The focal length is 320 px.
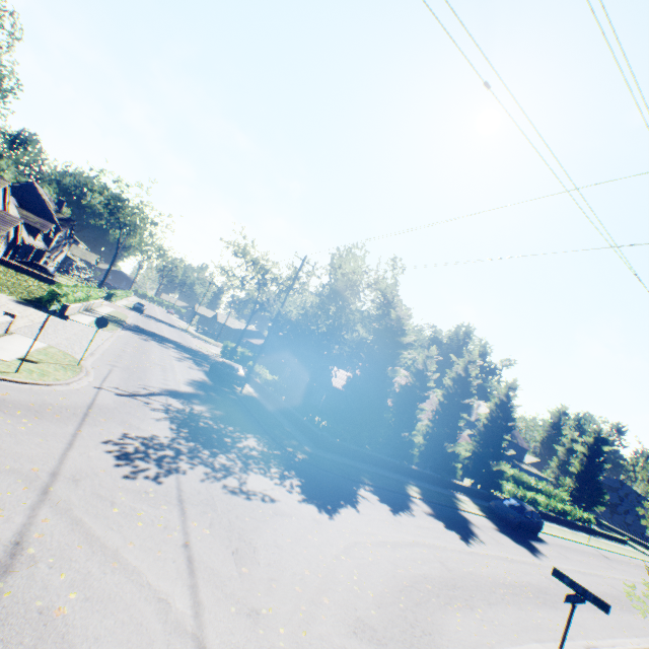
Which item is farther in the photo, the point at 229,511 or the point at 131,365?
the point at 131,365

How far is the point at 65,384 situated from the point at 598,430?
77735 millimetres

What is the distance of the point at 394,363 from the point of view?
73.3 feet

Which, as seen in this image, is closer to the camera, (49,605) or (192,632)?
(49,605)

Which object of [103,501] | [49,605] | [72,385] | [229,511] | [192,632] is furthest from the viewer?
[72,385]

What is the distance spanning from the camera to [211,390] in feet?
70.7

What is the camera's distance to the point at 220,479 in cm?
995

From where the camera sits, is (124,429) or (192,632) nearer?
(192,632)

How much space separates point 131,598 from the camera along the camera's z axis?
4891 millimetres

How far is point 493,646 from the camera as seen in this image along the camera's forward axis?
7.82m

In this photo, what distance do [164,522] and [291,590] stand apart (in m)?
2.99

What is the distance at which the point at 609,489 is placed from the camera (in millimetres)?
77625

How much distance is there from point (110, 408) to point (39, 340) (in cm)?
736

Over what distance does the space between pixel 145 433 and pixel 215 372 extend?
17.0m

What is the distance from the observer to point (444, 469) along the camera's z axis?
82.7ft

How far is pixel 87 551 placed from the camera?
5359 mm

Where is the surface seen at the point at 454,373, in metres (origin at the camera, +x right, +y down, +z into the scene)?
(10.58, 4.00, 26.36)

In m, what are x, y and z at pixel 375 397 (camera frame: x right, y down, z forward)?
(3.43, 4.86, 21.73)

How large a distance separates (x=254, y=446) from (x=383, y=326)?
1199cm

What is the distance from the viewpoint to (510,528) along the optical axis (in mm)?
21469

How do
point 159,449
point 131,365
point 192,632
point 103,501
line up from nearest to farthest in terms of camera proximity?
point 192,632, point 103,501, point 159,449, point 131,365

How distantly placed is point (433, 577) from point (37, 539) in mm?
10186

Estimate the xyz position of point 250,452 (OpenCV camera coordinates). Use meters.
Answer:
(-3.03, 5.28, 13.37)
